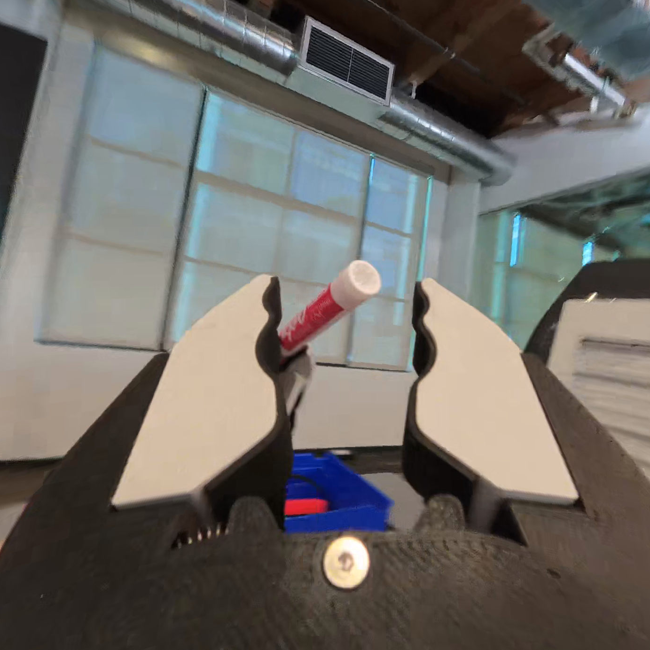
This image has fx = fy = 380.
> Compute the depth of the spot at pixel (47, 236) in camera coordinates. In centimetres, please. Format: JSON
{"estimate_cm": 247}
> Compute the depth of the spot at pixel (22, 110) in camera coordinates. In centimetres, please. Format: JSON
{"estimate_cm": 120}
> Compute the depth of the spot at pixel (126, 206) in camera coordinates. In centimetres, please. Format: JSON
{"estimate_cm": 270}
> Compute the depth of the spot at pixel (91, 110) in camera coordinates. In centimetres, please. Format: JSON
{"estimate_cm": 257}
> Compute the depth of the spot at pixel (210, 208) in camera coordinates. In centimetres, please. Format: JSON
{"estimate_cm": 295}
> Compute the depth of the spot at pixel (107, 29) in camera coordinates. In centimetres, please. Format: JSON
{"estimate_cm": 249}
